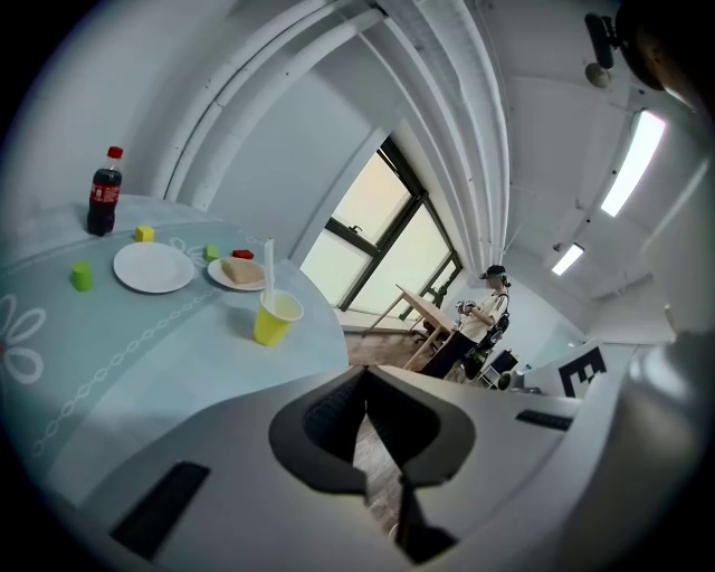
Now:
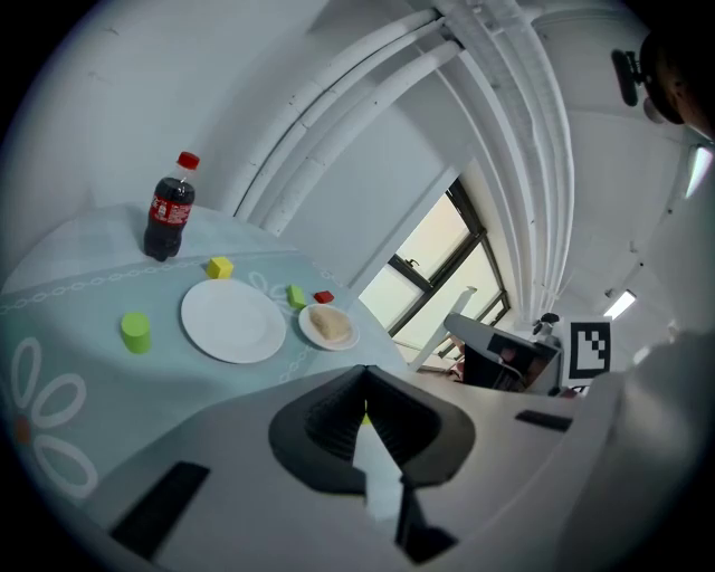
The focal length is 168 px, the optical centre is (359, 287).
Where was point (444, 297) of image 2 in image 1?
[393, 261]
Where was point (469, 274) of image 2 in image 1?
[417, 237]
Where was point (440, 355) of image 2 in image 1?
[401, 318]
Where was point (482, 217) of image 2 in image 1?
[421, 178]
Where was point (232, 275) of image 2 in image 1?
[155, 239]
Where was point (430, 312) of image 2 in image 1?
[382, 276]
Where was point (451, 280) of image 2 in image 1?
[398, 243]
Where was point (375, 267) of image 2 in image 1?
[313, 233]
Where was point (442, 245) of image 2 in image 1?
[385, 209]
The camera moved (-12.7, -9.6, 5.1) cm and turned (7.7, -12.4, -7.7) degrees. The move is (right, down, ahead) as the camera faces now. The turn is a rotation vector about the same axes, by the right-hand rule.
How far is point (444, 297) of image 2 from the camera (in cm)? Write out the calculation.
Match in image 1: (393, 261)
Lens distortion: small
Without the rotation = (393, 261) rotated by (-7.7, 12.4, 7.7) degrees = (435, 290)
Parallax in x = 435 - 444 = -9 px, too small to triangulate
Estimated depth ~ 195.5 cm
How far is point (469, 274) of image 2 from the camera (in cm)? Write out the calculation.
Match in image 1: (417, 237)
Lens distortion: too large to triangulate
Estimated depth ~ 188.1 cm
